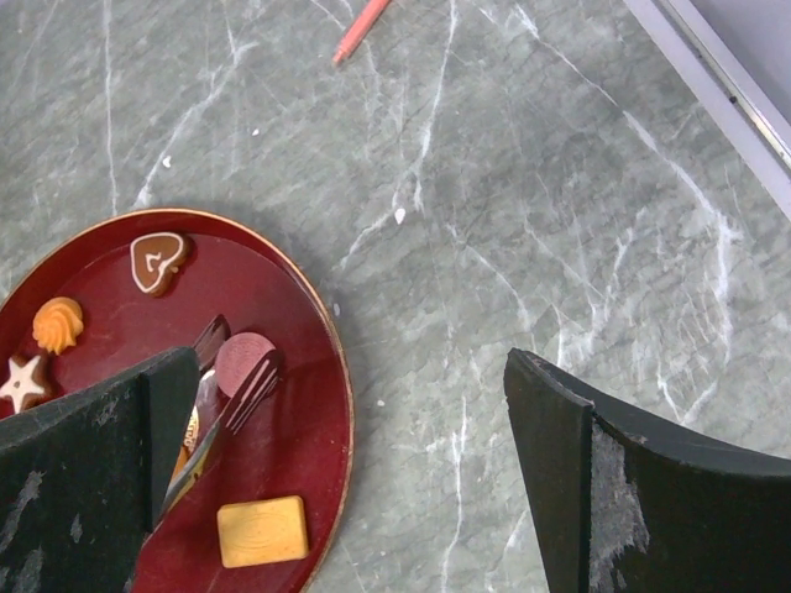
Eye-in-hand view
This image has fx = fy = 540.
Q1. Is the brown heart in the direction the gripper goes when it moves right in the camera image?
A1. No

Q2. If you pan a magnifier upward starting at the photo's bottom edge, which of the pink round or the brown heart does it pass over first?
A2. The pink round

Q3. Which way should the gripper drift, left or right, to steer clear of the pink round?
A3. Right

